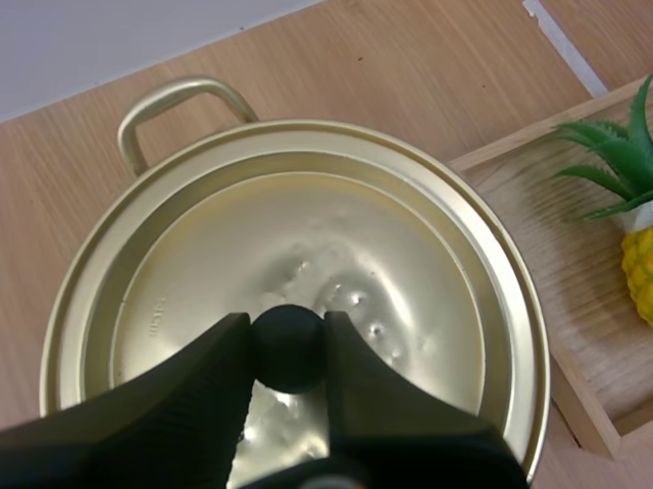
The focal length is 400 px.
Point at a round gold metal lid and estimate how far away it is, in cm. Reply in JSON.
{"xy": [320, 216], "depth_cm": 15.3}
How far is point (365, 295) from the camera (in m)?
0.143
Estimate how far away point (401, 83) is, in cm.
25.5
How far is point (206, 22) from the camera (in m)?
0.258
